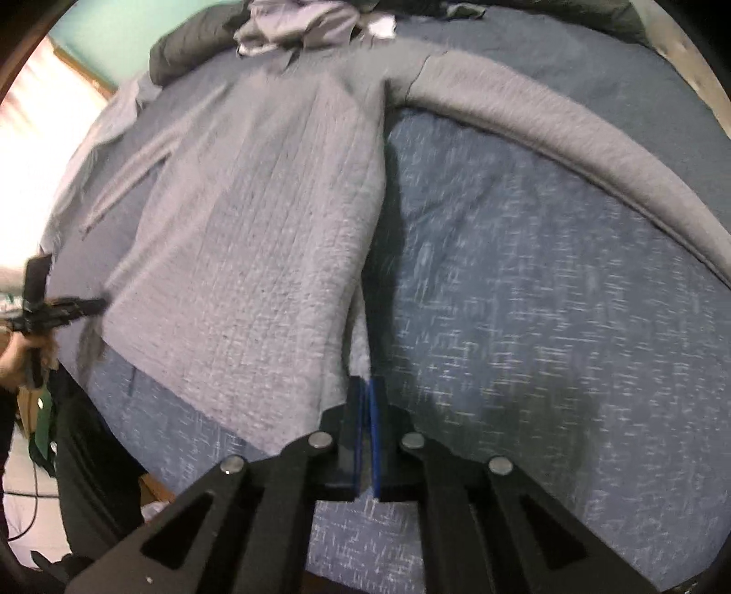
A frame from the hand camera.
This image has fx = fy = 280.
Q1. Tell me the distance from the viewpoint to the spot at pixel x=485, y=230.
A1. The spot at pixel x=485, y=230 sits about 0.215 metres away.

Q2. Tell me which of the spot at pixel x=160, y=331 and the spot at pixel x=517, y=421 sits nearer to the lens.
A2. The nearer one is the spot at pixel x=517, y=421.

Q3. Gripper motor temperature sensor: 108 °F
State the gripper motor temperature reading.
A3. The gripper motor temperature reading is 108 °F.

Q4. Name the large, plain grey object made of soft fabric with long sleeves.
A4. It is a long-sleeved top, such as a sweater.

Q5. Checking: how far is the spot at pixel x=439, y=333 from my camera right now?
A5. The camera is 0.196 metres from the spot at pixel x=439, y=333.

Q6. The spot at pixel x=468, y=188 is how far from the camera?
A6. 0.233 metres or so.

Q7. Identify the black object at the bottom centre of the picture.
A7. It is the gripper, with its two jaws close together.

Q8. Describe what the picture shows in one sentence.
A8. A grey long-sleeved garment is spread on a dark blue-grey patterned surface, with black gripper jaws in the foreground and another gripper holding the garment's edge at the left.

